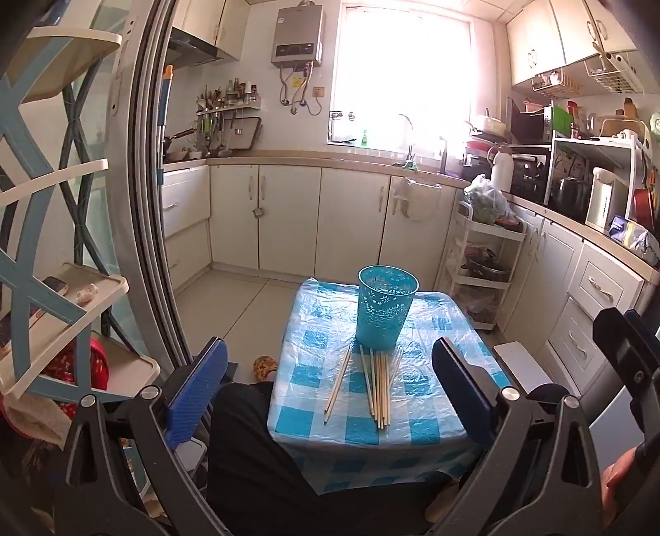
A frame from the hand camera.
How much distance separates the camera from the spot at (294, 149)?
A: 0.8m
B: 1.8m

B

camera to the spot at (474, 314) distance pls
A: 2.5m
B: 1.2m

B

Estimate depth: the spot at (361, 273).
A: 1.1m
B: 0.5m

B

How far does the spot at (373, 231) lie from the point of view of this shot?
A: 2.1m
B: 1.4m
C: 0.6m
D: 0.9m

B

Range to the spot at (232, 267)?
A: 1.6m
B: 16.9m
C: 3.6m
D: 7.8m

A

